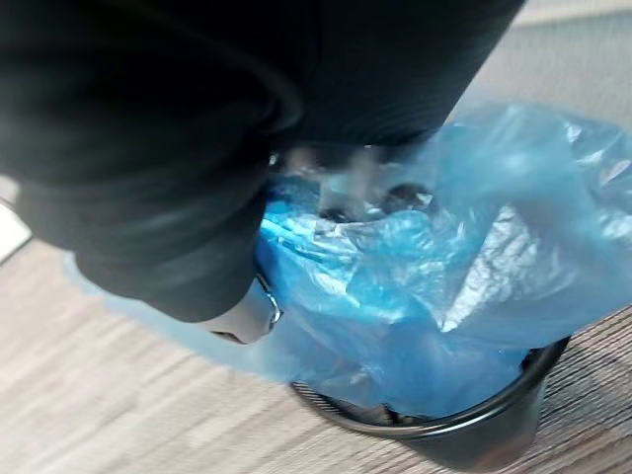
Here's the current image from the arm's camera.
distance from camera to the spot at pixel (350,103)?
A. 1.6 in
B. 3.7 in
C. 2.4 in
C
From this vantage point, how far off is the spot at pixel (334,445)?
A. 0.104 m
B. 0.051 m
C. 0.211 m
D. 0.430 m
D
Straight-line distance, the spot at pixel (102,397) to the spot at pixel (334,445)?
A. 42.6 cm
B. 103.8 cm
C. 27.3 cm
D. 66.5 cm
D
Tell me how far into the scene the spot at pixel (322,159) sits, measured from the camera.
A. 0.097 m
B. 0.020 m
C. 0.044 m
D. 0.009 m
A
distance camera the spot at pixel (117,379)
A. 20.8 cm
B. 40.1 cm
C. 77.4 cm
C
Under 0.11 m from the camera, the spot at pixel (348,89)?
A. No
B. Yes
B
